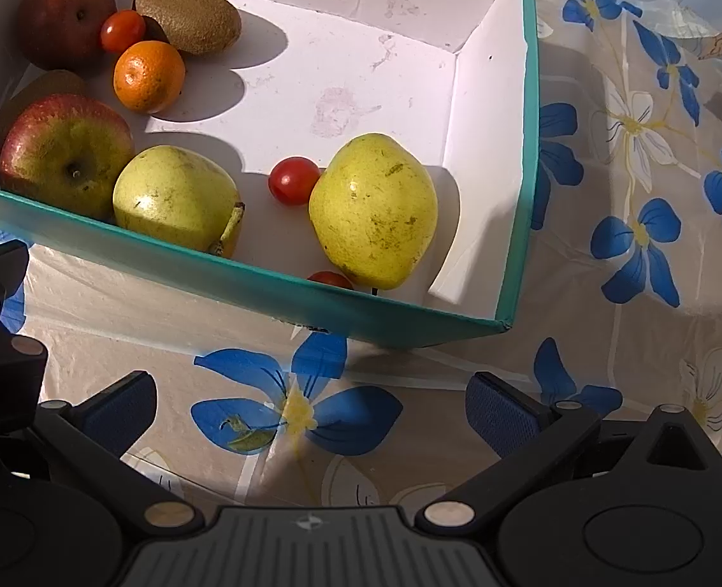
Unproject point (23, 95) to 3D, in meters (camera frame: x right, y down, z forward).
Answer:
(-0.181, -0.106, 0.193)

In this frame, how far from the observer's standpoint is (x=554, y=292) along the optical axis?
27.5cm

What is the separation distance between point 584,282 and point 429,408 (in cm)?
13.0

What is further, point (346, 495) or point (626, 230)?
point (626, 230)

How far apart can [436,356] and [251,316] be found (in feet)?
0.328

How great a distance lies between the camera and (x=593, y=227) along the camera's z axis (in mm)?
290

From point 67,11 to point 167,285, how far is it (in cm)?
16.5

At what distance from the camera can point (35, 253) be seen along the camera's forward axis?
0.707 ft

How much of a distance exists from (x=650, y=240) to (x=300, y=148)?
256mm

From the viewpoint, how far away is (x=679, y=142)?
33.2cm

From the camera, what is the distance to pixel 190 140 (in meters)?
0.243

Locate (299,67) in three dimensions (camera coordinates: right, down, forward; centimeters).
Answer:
(-3.5, -13.8, 26.6)

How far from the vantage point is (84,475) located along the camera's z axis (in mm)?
57

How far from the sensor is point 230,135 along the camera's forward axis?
0.817 ft

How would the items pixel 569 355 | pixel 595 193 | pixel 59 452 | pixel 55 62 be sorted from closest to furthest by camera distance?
pixel 59 452 → pixel 55 62 → pixel 569 355 → pixel 595 193

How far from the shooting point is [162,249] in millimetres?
132

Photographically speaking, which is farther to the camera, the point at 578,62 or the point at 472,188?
the point at 578,62

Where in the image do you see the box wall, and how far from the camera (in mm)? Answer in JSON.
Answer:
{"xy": [151, 247], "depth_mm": 134}

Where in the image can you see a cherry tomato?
(329, 280)
